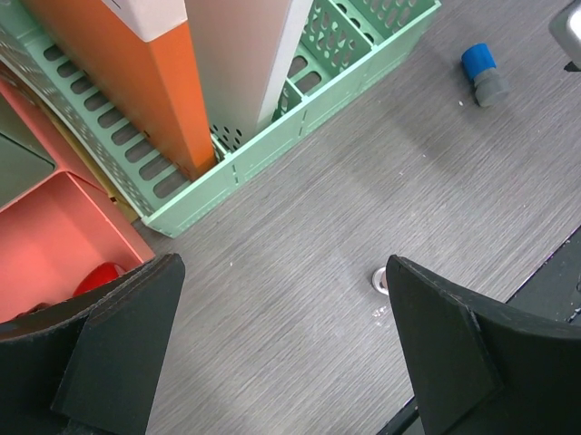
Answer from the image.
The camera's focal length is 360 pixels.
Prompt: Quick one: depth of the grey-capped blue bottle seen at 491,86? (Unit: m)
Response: It's roughly 0.378 meters from the lens.

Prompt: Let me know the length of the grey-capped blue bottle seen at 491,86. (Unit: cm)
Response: 6.7 centimeters end to end.

